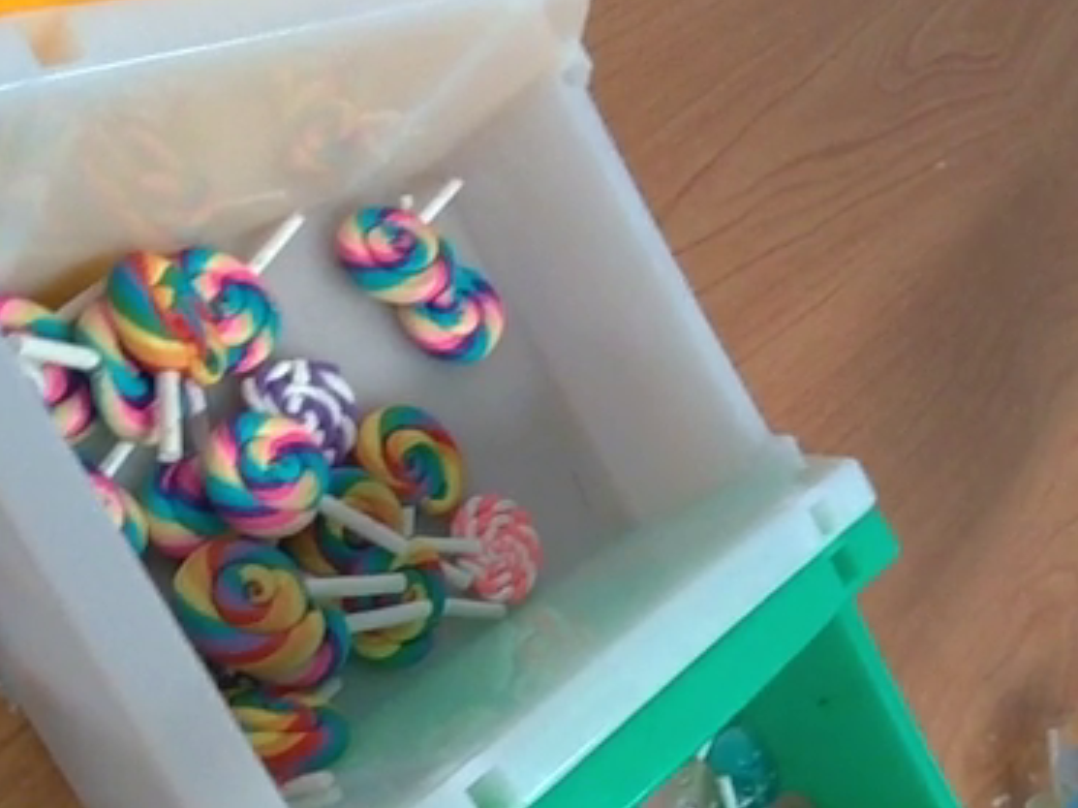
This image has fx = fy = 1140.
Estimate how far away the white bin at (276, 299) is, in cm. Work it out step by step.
Real span ≈ 12.0 cm
Opposite edges: (118, 2), (539, 795)
Span in pixels = √((539 - 118)² + (795 - 2)²) = 898 px
Distance = focal length · real span / span in pixels = 1140 · 12.0 / 898 = 15.2 cm
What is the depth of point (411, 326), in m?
0.25
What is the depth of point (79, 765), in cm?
18.5
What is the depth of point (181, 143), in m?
0.18
